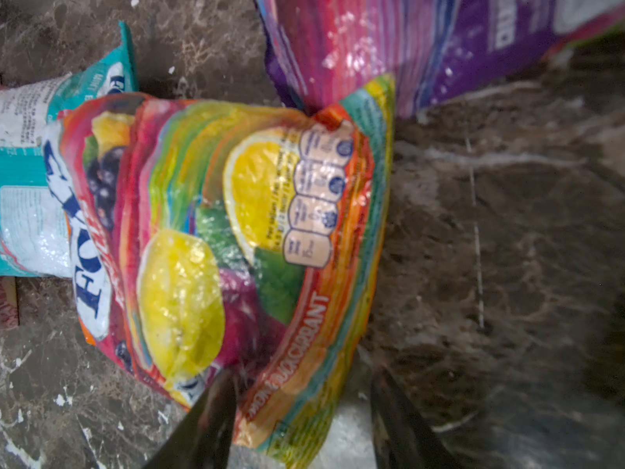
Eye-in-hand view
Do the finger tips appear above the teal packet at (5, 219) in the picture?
no
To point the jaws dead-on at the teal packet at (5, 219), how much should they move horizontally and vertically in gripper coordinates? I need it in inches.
left by 6.3 and up by 1.2
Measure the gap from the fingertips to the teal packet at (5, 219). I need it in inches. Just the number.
7.0
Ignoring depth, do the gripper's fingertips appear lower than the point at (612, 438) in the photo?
no
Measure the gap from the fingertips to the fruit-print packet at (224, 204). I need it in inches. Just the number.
2.6
